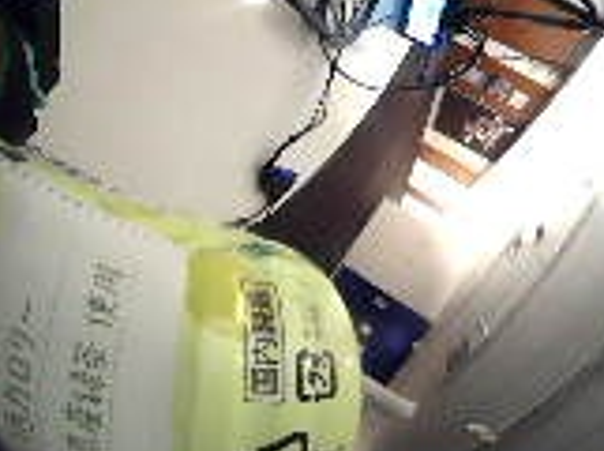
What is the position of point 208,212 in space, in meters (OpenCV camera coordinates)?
(-0.114, -0.012, 0.346)

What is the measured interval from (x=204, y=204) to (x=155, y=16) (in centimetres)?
21.2

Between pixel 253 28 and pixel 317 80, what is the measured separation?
121 mm

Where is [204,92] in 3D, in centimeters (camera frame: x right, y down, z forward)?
(-8.9, -10.9, 22.5)

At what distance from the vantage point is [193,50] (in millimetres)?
190

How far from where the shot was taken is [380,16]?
0.929 ft

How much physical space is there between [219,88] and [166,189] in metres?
0.114

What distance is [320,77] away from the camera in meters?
0.308

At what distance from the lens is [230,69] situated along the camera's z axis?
0.738 ft

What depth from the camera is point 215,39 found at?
19.4 centimetres

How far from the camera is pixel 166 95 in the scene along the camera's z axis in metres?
0.208

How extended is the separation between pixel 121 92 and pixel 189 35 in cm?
6.7

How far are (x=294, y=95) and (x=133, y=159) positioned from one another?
18.3 cm

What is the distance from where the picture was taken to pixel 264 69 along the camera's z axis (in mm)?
249

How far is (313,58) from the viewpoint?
0.906ft

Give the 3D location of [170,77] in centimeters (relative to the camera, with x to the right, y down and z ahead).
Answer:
(-11.0, -10.9, 19.8)

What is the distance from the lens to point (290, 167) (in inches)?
15.96
